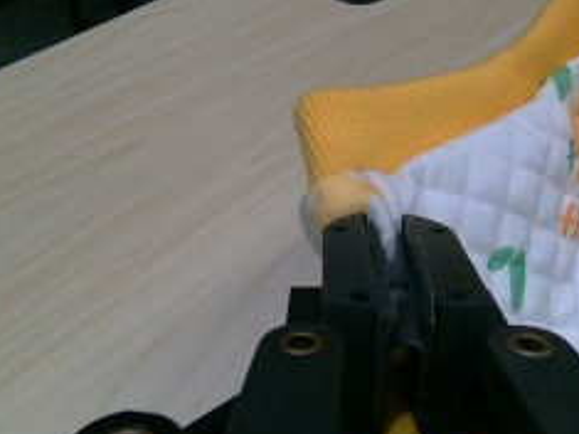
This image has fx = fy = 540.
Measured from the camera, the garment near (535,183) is 4.6 in away.
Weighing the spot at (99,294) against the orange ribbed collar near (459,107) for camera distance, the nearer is the orange ribbed collar near (459,107).
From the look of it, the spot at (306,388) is 2.4 in from the camera.
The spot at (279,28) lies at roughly 14.9 in from the camera.
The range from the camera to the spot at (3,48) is 55.7 in.
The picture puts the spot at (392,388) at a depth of 3.2 in.
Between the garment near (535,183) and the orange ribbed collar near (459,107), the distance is 1.0 in.
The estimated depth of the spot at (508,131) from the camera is 4.5 in.
